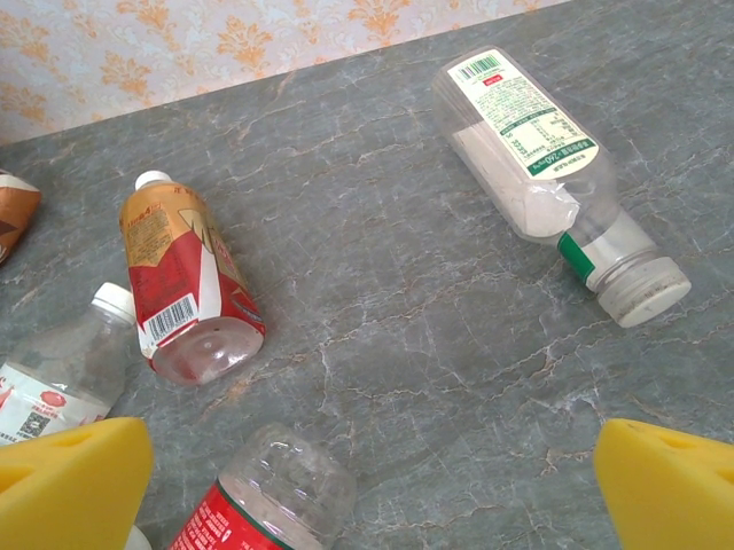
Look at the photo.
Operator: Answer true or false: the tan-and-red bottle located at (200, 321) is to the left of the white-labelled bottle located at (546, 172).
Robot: true
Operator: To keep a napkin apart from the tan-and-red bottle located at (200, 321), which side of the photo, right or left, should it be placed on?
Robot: right
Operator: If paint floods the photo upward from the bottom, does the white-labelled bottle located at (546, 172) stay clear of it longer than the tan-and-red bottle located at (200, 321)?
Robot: yes
